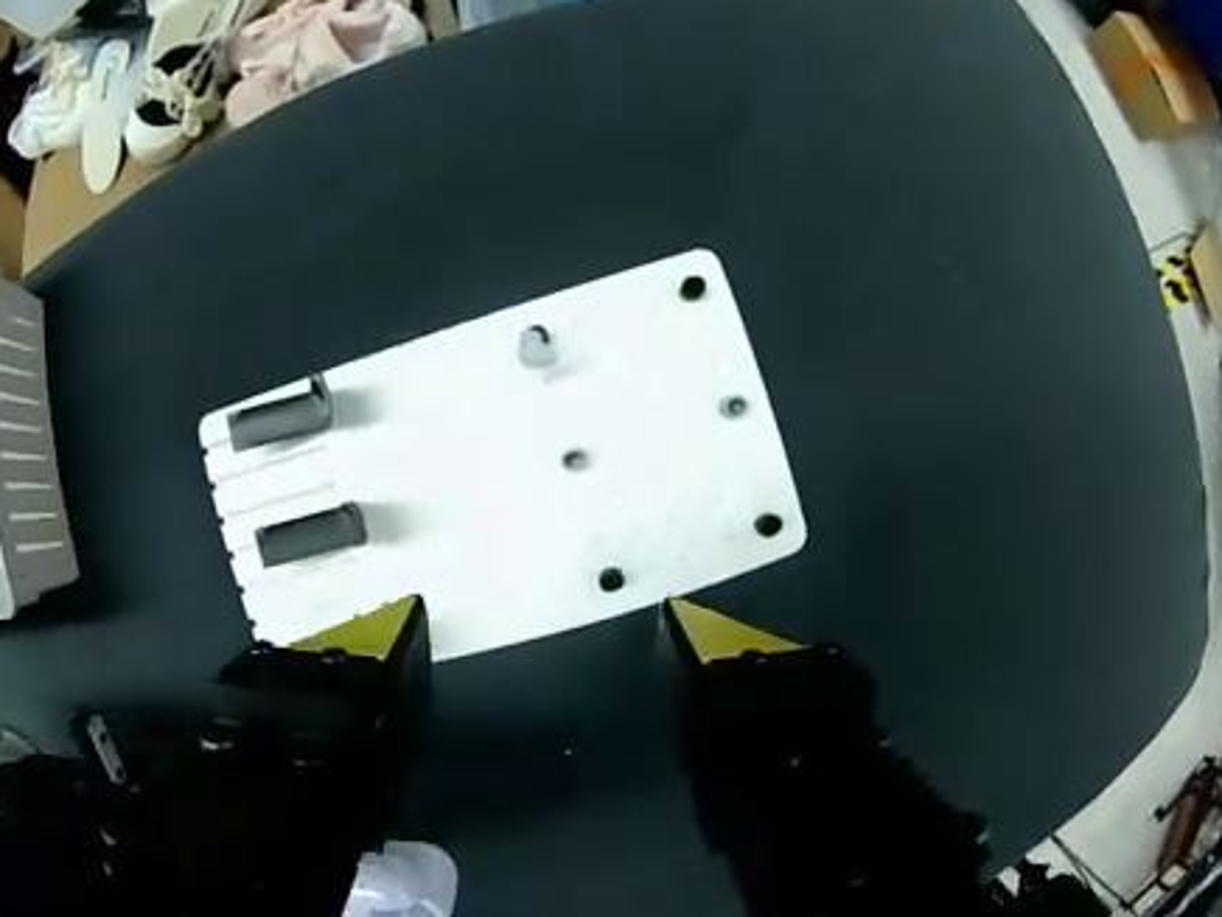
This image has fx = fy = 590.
To fit around the white board at (455, 441), the fingers should spread 161 millimetres.
